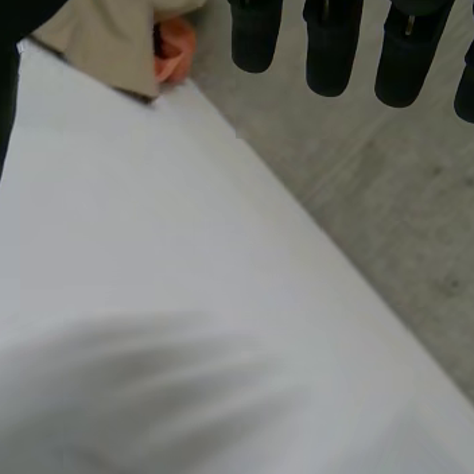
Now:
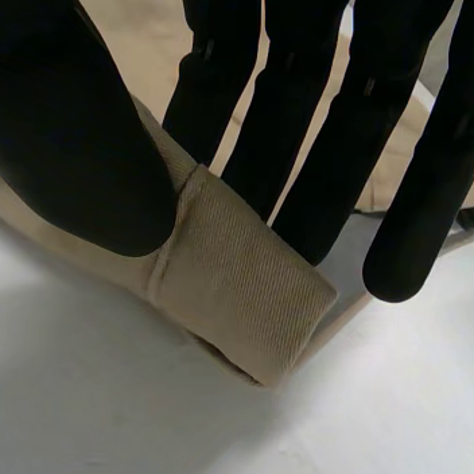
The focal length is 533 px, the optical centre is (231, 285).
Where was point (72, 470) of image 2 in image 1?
out of view
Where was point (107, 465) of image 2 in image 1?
out of view
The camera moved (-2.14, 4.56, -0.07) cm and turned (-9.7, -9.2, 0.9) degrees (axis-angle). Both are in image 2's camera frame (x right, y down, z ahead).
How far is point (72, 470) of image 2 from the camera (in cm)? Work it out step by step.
Same point in image 1: out of view, so can't triangulate
Depth ≈ 13.1 cm
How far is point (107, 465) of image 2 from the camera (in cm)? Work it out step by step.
Same point in image 1: out of view, so can't triangulate
Depth ≈ 13.6 cm
